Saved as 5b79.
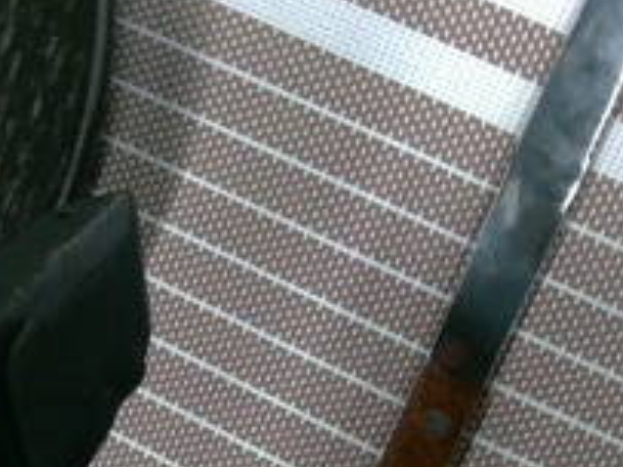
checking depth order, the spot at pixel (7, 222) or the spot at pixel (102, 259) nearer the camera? the spot at pixel (102, 259)
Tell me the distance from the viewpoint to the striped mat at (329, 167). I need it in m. 0.146 m
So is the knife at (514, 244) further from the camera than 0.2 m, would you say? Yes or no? no
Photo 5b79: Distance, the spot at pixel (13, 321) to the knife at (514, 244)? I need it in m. 0.099 m
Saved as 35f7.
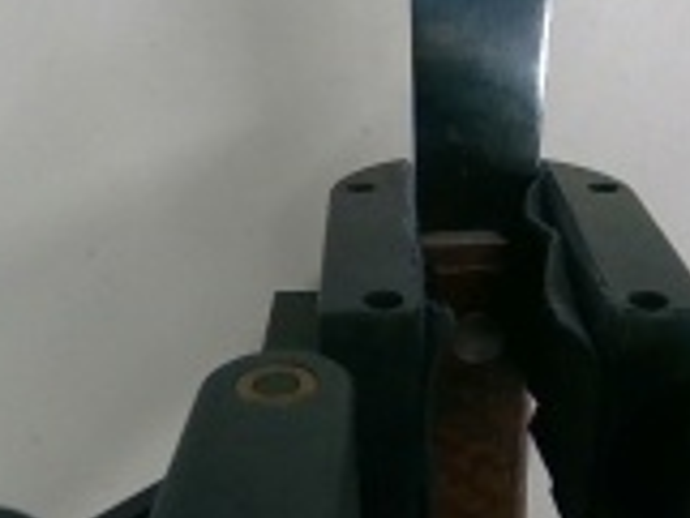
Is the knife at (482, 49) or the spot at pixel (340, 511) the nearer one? the spot at pixel (340, 511)
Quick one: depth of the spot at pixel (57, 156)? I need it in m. 0.112 m
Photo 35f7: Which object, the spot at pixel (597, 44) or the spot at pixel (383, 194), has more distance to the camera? the spot at pixel (597, 44)
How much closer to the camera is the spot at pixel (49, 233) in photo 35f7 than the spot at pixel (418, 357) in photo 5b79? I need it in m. 0.032 m
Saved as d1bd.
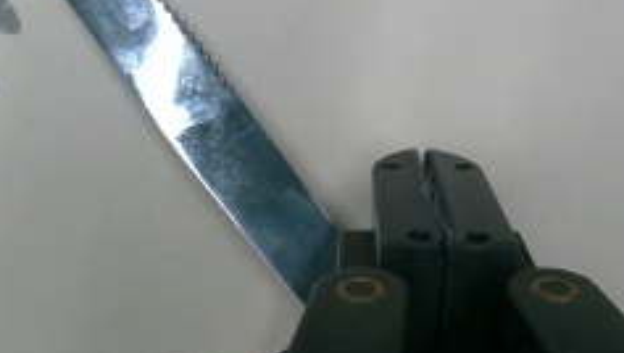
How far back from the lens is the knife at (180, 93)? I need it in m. 0.111 m
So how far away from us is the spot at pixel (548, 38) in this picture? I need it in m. 0.108 m
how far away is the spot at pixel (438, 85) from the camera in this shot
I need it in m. 0.108 m
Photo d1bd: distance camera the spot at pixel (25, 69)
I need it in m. 0.114 m
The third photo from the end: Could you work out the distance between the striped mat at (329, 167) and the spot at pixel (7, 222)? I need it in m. 0.069 m
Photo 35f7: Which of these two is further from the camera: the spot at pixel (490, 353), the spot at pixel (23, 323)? the spot at pixel (23, 323)
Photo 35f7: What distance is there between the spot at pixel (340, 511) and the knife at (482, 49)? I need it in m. 0.051 m
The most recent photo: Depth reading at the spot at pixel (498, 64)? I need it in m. 0.108 m
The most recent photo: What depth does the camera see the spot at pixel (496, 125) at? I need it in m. 0.107 m
